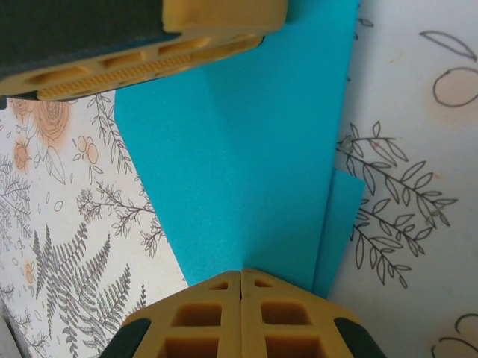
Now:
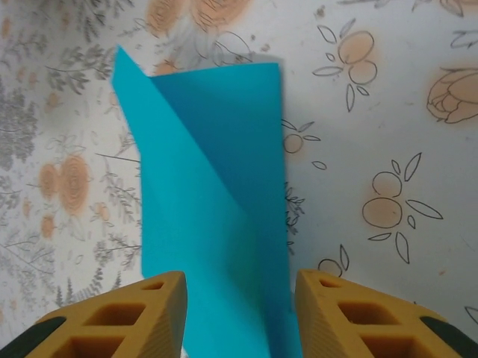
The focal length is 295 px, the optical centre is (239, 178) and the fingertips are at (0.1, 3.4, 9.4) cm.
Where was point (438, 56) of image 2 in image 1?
out of view
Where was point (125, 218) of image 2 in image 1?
[120, 165]
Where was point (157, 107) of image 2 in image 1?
out of view
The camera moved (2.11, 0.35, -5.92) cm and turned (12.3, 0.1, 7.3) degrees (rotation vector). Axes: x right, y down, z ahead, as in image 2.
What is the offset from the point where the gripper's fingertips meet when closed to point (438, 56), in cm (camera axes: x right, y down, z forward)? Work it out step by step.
Same point in image 1: out of view, so can't triangulate
Depth ≈ 9.4 cm
Right of the camera = (x − centre x) × depth / focal length = (438 − 239) × 9.4 / 295 = 6.3 cm
Down from the camera = (y − centre y) × depth / focal length = (56 − 178) × 9.4 / 295 = -3.9 cm
From the fingertips = (right, down, depth) − fingertips = (6.3, -3.9, 9.4) − (0.1, 3.4, 9.4) = (6.2, -7.3, 0.0) cm
Between the fingers? no
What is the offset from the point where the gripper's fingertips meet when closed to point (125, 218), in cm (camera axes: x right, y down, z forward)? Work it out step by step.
Same point in image 1: (120, 165)
Lens distortion: small
Without the rotation = (120, 165) rotated by (-12.3, -0.1, -7.3) degrees = (120, 244)
Shift in y = 244 − 218 = 26 px
Pixels from centre = 244 − 178 = 66 px
Depth = (focal length × move down − pixels from centre × move ahead) / shift = (295 × 0.35 − 66 × (-5.92)) / 26 = (103.25 − (-390.72)) / 26 = 493.97 / 26 = 19.0 cm
Right of the camera = (x − centre x) × depth / focal length = (125 − 239) × 19.0 / 295 = -7.3 cm
Down from the camera = (y − centre y) × depth / focal length = (218 − 178) × 19.0 / 295 = 2.6 cm
From the fingertips = (right, down, depth) − fingertips = (-7.3, 2.6, 19.0) − (0.1, 3.4, 9.4) = (-7.4, -0.8, 9.6) cm
Between the fingers? no
